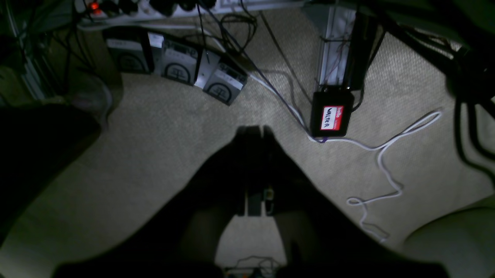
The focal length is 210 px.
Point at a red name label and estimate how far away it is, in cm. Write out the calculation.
Position in the image: (331, 118)
Edge pixels: (321, 116), (341, 119)
Span in pixels = √((341 − 321)² + (119 − 116)²) = 20 px
Actual span ≈ 5.7 cm
Distance = focal length × actual span / span in pixels = 210 × 5.7 / 20 = 59.9 cm
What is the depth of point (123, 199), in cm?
100.6
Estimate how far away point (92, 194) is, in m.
0.993
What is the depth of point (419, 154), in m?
0.758
